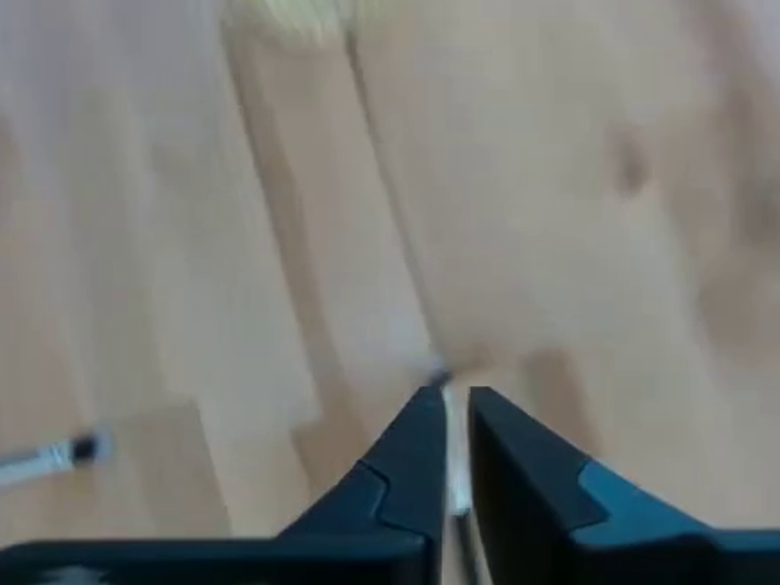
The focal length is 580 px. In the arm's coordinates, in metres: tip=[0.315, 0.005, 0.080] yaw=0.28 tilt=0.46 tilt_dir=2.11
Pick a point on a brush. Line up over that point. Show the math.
Brush: at (65, 455)
Going straight down, the gripper lands at: (475, 391)
Error right in the image ≈ -0.149 m
Error up in the image ≈ -0.025 m
Image right, in the arm's axes = (cos(yaw), sin(yaw)) = (cos(0.28), sin(0.28)) = (0.961, 0.276)
Image up, in the arm's axes = (-sin(yaw), cos(yaw)) = (-0.276, 0.961)
Move = error right · image right + error up · image up = -0.149 · (0.961, 0.276) + (-0.025) · (-0.276, 0.961) = (-0.136, -0.065) m
New position = tip + move = (0.315, 0.005) + (-0.136, -0.065) = (0.179, -0.060) m
Distance to move = √((-0.136)² + (-0.065)²) = 0.151 m
Lined up to begin with (within 0.02 m)? 0.151 ≥ 0.02, so no
